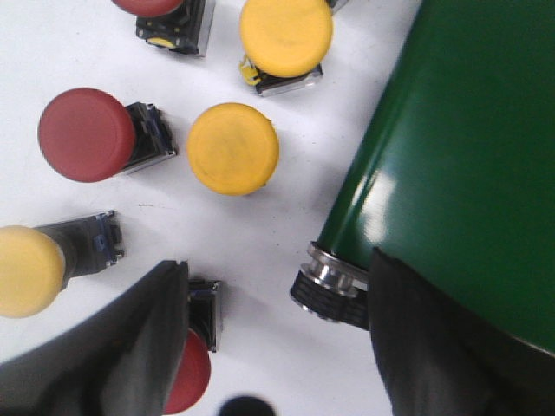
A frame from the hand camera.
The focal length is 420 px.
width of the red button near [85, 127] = 3.8 centimeters
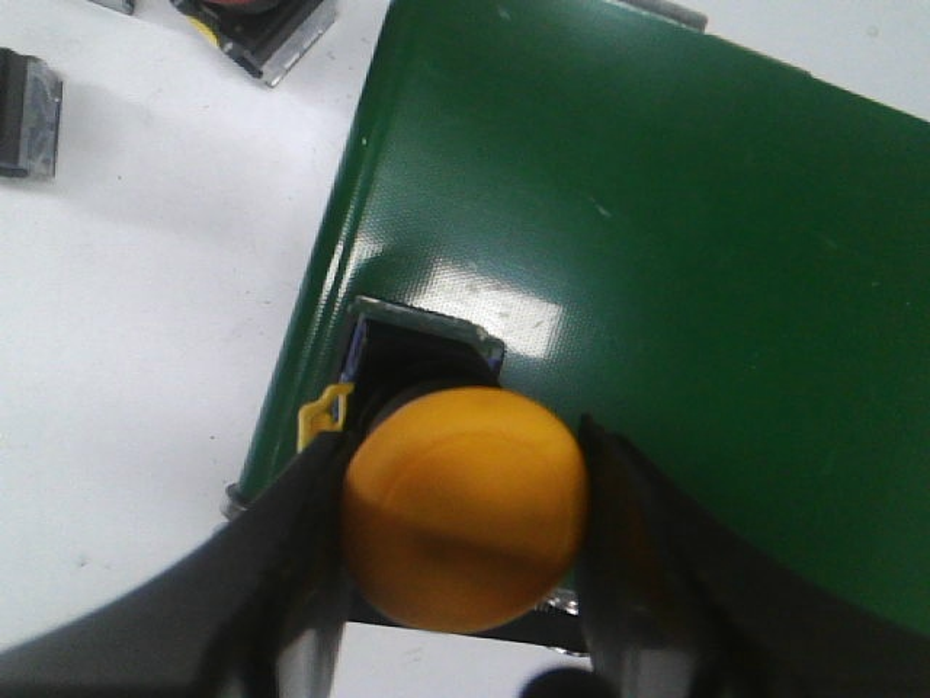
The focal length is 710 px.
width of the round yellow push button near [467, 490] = 3.7 centimeters
